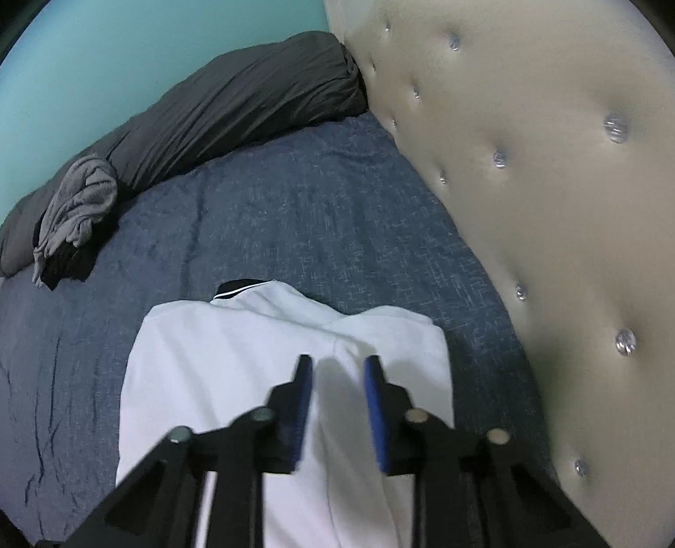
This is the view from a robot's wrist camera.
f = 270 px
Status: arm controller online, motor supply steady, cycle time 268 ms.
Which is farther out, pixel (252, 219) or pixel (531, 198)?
pixel (252, 219)
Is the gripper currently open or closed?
The gripper is open.
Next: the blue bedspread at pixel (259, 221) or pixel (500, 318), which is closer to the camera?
pixel (500, 318)
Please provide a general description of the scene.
The photo shows a bed with a dark blue cover, beside a beige padded panel decorated with shiny studs. A white garment lies on the bed in front of the gripper, while a long dark grey bundle and a small pile of grey and black fabric lie farther back. A turquoise surface is visible behind the bed.
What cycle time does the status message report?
268 ms
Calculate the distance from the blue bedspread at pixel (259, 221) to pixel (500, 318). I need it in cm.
38.1 cm
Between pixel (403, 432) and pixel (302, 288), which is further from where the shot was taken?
pixel (302, 288)
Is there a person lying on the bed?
No, there is no person lying on the bed.
